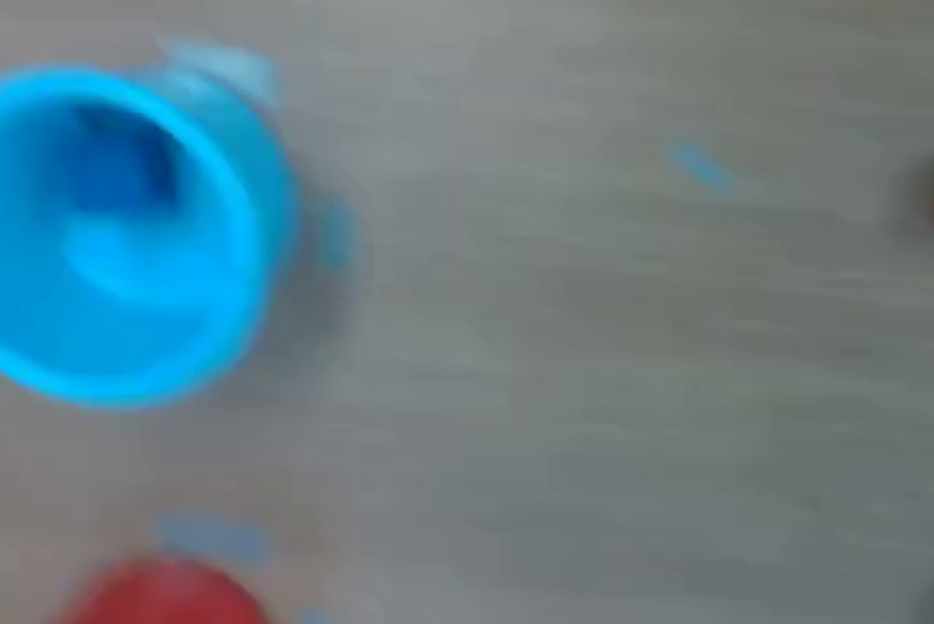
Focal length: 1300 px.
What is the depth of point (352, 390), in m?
0.468
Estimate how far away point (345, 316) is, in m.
0.457
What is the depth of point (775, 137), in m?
0.431
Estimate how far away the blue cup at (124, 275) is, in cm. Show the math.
Actual span ~ 9.9 cm
Opposite edges: (124, 75), (124, 405)
Span in the image = 405 - 75 = 330 px
Distance from the camera = focal length * actual span / span in the image = 1300 * 9.9 / 330 = 39.0 cm
